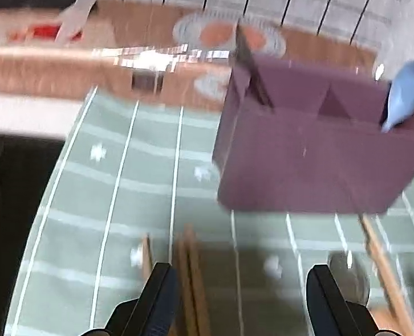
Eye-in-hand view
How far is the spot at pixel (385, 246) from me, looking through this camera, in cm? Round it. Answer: Around 29 cm.
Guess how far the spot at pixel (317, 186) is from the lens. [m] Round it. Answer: It's roughly 0.28 m from the lens.
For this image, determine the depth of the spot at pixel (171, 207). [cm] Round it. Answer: The depth is 29 cm.
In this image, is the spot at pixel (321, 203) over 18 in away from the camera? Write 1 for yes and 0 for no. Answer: 0
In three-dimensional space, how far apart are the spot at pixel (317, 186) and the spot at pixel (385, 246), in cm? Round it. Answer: About 10 cm apart.
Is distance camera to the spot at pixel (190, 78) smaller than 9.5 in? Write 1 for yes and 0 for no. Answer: 0
